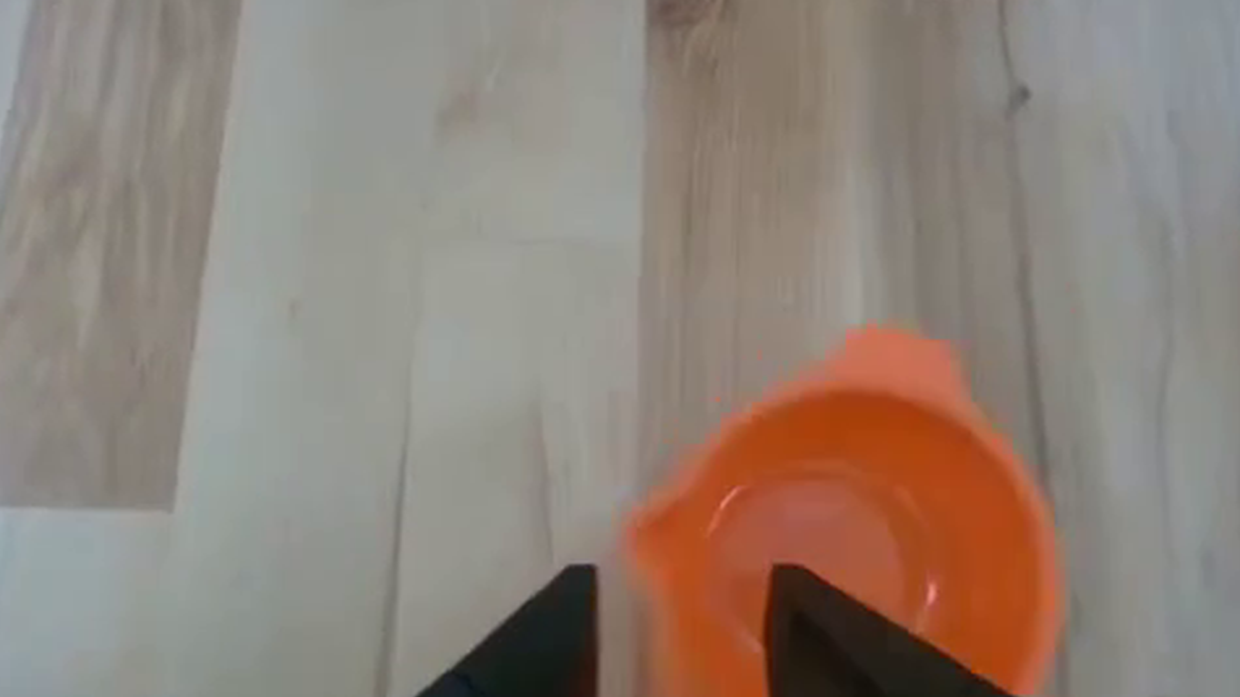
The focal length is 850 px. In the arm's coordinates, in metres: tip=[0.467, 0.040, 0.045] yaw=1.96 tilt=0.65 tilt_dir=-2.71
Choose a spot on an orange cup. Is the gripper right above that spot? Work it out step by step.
Orange cup: at (860, 481)
Going straight down, the gripper lands at: (670, 632)
Gap right in the image ≈ 0.032 m
Gap up in the image ≈ 0.025 m
Image right, in the arm's axes = (cos(yaw), sin(yaw)) = (cos(1.96), sin(1.96)) = (-0.379, 0.925)
Image up, in the arm's axes = (-sin(yaw), cos(yaw)) = (-0.925, -0.379)
Move = gap right · image right + gap up · image up = 0.032 · (-0.379, 0.925) + 0.025 · (-0.925, -0.379) = (-0.035, 0.020) m
Target = tip + move = (0.467, 0.040) + (-0.035, 0.020) = (0.432, 0.060) m
Distance to move = √((-0.035)² + 0.020²) = 0.040 m
Lined up (within 0.02 m)? 0.040 ≥ 0.02, so no
